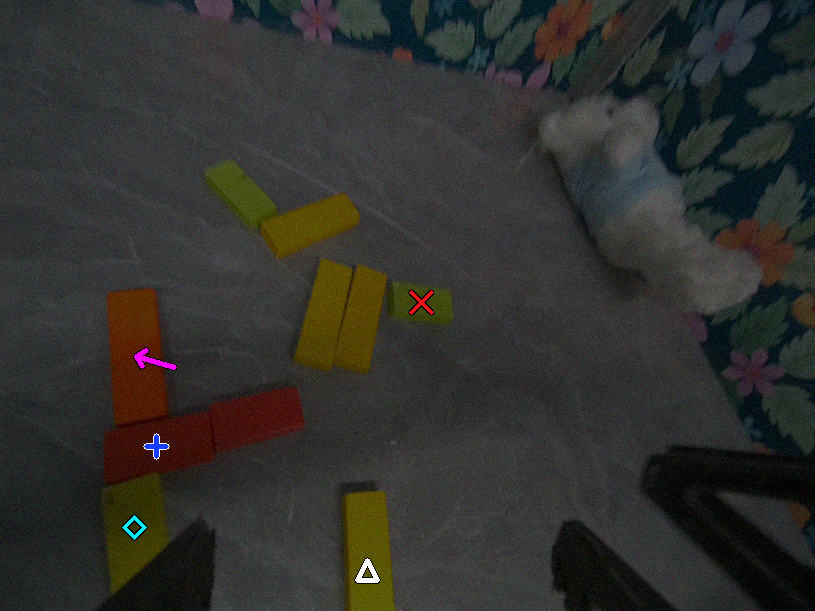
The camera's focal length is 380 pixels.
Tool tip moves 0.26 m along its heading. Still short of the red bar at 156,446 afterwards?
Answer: Nope.
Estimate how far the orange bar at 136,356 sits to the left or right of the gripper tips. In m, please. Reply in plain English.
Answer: For the orange bar at 136,356: 0.171 m to the left.
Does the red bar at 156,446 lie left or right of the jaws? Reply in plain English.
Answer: The red bar at 156,446? left.
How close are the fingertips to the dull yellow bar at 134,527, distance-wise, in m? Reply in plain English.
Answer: 0.201 m.
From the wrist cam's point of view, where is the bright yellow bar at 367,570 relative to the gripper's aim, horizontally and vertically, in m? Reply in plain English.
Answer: 0.017 m to the left and 0.161 m down.
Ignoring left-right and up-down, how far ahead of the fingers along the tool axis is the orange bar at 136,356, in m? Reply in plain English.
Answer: About 0.155 m.
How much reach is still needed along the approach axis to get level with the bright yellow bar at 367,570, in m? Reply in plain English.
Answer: Estimated 0.093 m.
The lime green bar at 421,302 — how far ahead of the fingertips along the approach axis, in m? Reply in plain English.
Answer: Close to 0.263 m.
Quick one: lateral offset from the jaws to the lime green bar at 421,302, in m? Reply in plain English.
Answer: 0.026 m to the right.
